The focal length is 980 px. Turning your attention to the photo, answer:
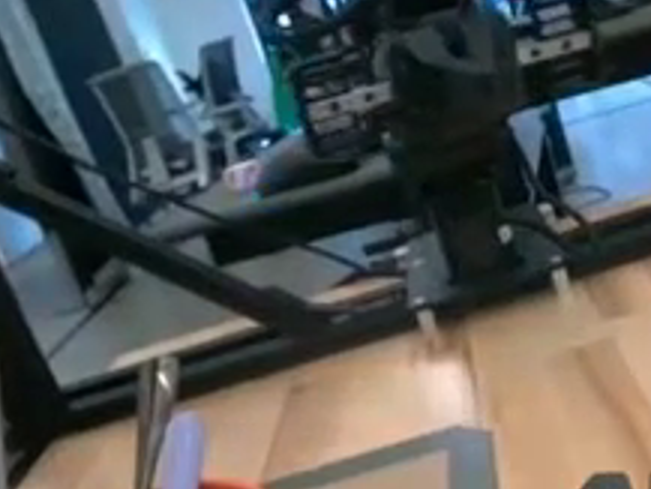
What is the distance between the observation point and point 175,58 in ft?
18.040

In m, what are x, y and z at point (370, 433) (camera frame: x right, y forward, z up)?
(0.029, 0.602, -0.116)

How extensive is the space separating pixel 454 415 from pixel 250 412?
0.185m

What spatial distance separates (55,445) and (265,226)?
1.379 ft

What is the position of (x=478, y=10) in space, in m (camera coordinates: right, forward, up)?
(0.092, 0.582, 0.137)

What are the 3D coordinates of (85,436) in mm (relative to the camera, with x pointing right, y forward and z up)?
(-178, 795, -149)

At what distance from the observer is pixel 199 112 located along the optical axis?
545.0cm

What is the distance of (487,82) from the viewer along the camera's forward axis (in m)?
0.548

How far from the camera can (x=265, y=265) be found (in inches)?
44.26

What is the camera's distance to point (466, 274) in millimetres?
754

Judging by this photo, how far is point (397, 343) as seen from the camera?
0.741 meters

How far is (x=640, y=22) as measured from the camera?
1.021m

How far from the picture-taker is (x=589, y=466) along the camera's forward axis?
18.22 inches

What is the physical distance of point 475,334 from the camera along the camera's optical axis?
697mm

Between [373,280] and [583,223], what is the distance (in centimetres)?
19.7
